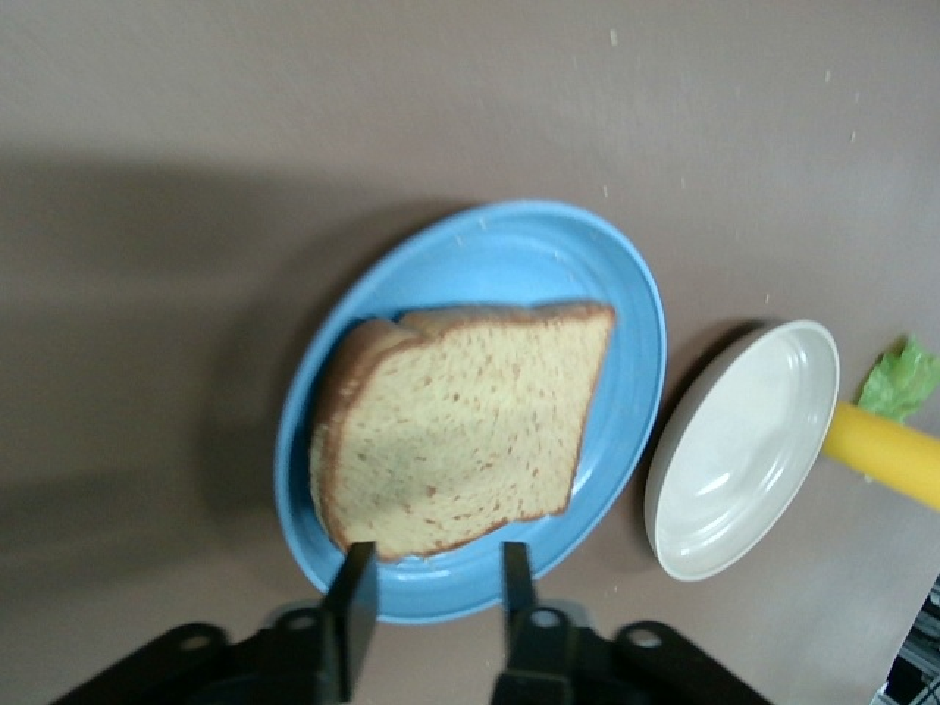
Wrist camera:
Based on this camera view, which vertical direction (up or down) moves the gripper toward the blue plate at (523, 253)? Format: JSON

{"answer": "up"}

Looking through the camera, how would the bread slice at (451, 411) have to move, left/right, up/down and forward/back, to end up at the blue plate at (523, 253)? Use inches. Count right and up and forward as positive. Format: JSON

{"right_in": 1.2, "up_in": 2.6, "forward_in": 0.6}

